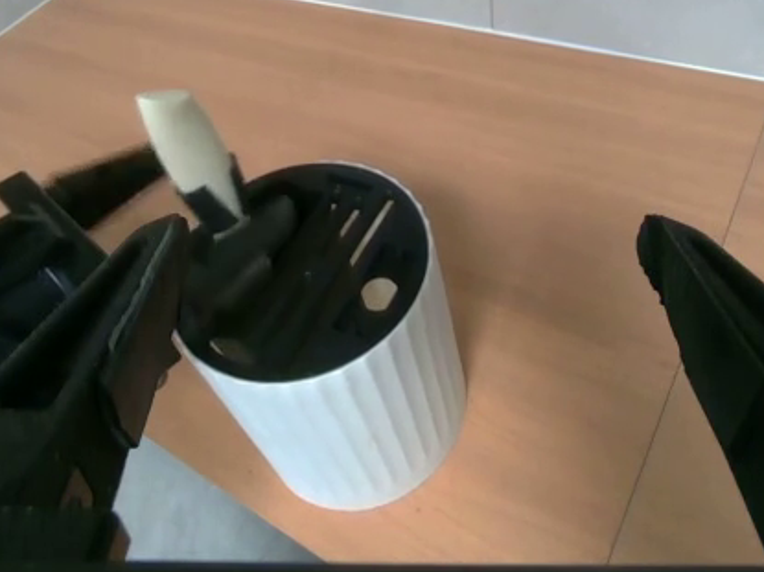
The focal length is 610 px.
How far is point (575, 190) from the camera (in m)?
0.589
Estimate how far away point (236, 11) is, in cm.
91.9
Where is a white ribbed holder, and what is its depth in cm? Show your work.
Location: (352, 429)
Edge pixels: (250, 437), (451, 322)
Size in pixels = sqrt((451 - 250)^2 + (437 - 322)^2) = 232 px
Actual size ≈ 13.4 cm
Distance = focal length * actual size / size in pixels = 610 * 13.4 / 232 = 35.2 cm
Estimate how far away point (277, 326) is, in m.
0.311
